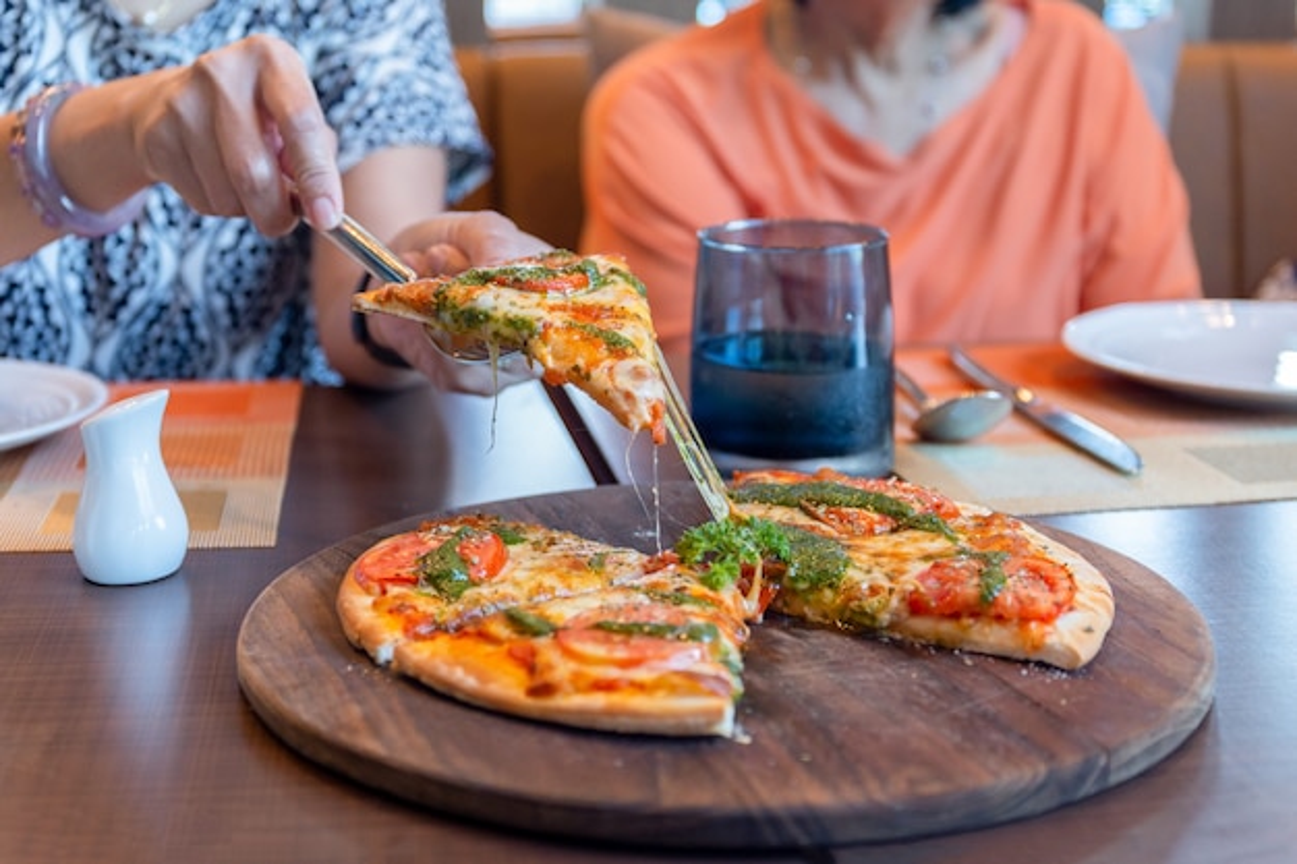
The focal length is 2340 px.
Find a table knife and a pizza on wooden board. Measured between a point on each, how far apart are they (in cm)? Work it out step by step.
Table knife: at (1055, 417), depth ≈ 105.0 cm
Pizza on wooden board: at (711, 601), depth ≈ 77.0 cm
Gap across the image ≈ 17.4 cm
Depth gap = 105.0 − 77.0 = 28.0 cm
Distance = √(gap across the image² + depth gap²) = √(17.4² + 28.0²) = 33.0 cm
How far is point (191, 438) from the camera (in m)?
1.033
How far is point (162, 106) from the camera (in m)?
0.954
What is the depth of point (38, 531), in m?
0.900
